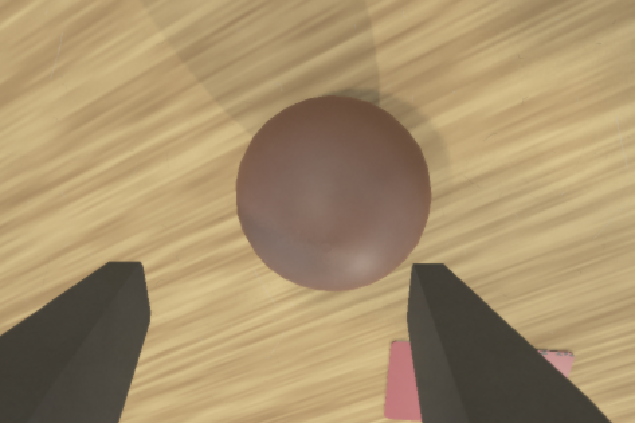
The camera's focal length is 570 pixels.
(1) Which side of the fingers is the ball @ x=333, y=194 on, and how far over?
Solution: 1.4 centimetres to the right
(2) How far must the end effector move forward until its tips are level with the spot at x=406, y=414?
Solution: 9.3 centimetres
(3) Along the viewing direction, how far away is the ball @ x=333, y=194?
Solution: 16.3 centimetres
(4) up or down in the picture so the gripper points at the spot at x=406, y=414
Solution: down
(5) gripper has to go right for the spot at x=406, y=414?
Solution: yes
